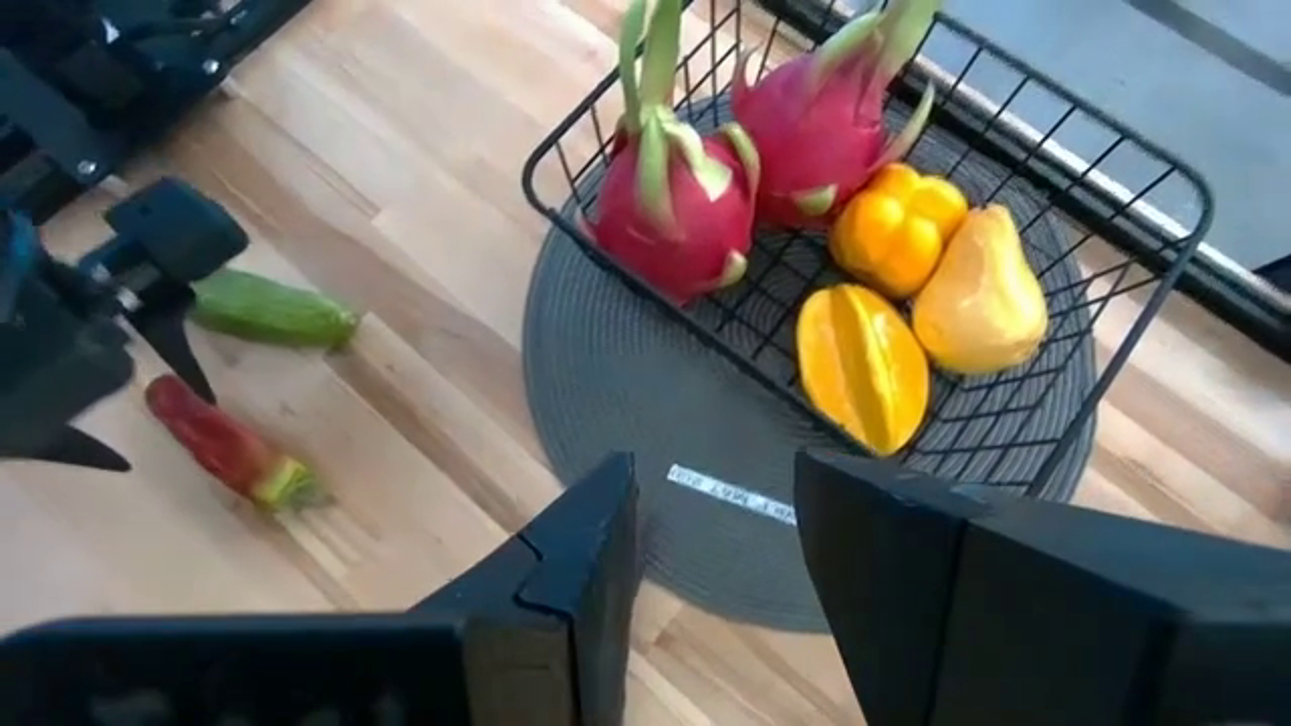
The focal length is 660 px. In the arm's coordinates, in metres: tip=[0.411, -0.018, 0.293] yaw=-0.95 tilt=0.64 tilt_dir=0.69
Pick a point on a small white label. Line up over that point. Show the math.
Small white label: at (731, 495)
Spot straight below the gripper: (702, 532)
Offset right in the image ≈ 0.018 m
Offset up in the image ≈ 0.023 m
Image right, in the arm's axes = (cos(yaw), sin(yaw)) = (cos(-0.95), sin(-0.95)) = (0.582, -0.813)
Image up, in the arm's axes = (-sin(yaw), cos(yaw)) = (0.813, 0.582)
Move = offset right × image right + offset up × image up = 0.018 × (0.582, -0.813) + 0.023 × (0.813, 0.582) = (0.029, -0.001) m
New position = tip + move = (0.411, -0.018) + (0.029, -0.001) = (0.440, -0.019) m
Length of the move = √(0.029² + (-0.001)²) = 0.029 m
Already lined up (within 0.02 m)? 0.029 ≥ 0.02, so no
